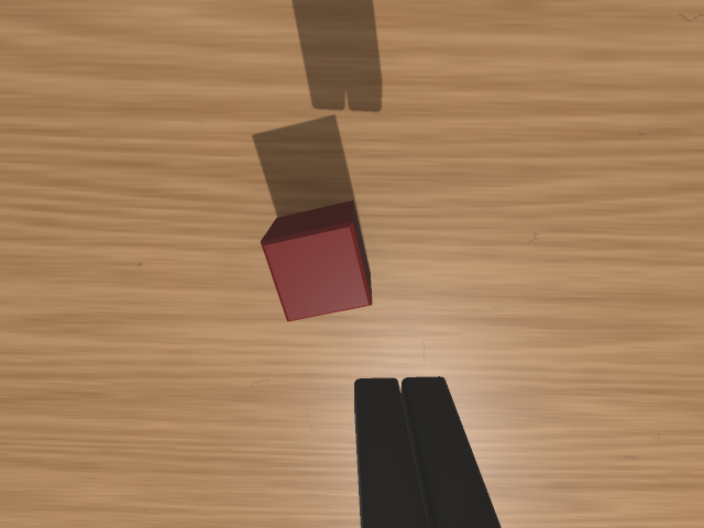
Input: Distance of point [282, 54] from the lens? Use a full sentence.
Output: The camera's distance to point [282, 54] comes out to 12.5 centimetres.
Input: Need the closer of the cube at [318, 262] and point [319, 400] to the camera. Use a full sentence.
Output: For the cube at [318, 262] versus point [319, 400], closer to the camera is the cube at [318, 262].
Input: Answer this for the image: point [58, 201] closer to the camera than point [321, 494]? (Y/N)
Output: Y.
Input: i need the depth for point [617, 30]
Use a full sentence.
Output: In this image, the depth of point [617, 30] is roughly 12.2 centimetres.
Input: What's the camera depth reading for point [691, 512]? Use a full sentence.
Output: Point [691, 512] is at a depth of 20.0 centimetres.
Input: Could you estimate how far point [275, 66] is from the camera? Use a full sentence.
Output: The z-distance from the camera to point [275, 66] is 12.7 centimetres.
